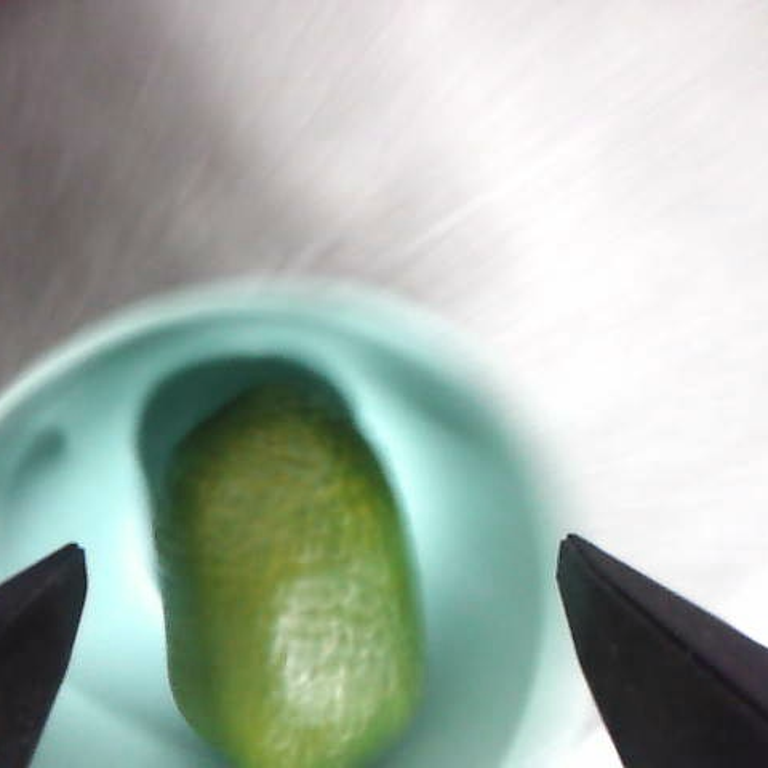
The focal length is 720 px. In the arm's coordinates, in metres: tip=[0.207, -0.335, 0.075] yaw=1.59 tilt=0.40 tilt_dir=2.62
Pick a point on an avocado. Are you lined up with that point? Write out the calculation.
Avocado: pixel (290, 584)
Where the gripper would land: (308, 532)
Error right in the picture ≈ -0.003 m
Error up in the picture ≈ -0.010 m
Picture right, in the arm's axes = (cos(yaw), sin(yaw)) = (cos(1.59), sin(1.59)) = (-0.019, 1.000)
Picture up, in the arm's axes = (-sin(yaw), cos(yaw)) = (-1.000, -0.019)
Move = error right × picture right + error up × picture up = -0.003 × (-0.019, 1.000) + (-0.010) × (-1.000, -0.019) = (0.010, -0.003) m
Goal = tip + move = (0.207, -0.335) + (0.010, -0.003) = (0.217, -0.338) m
Length of the move = √(0.010² + (-0.003)²) = 0.010 m
Lined up (within 0.02 m)? 0.010 < 0.02, so yes
